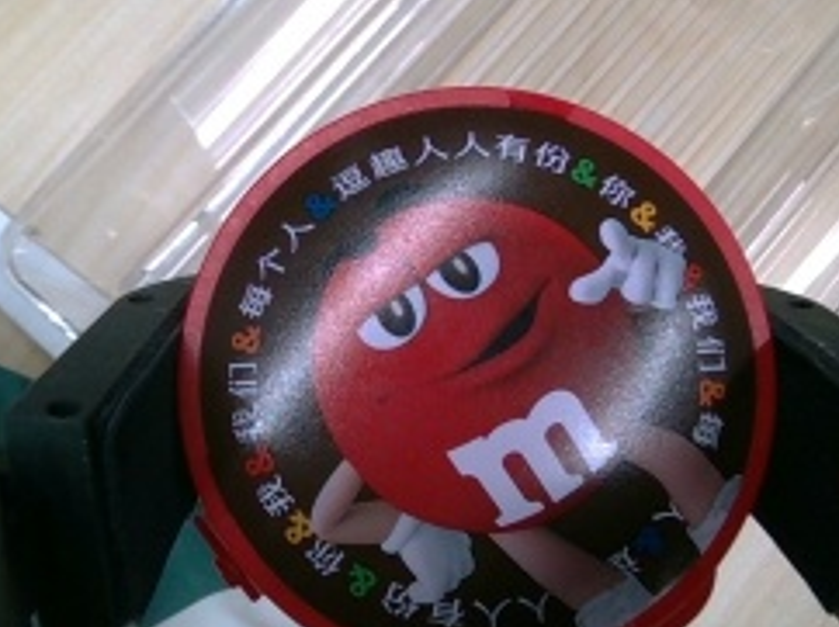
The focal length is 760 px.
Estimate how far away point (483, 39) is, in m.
0.259
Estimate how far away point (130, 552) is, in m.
0.075
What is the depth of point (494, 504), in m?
0.083
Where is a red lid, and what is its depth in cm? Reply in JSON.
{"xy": [476, 389], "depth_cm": 8.3}
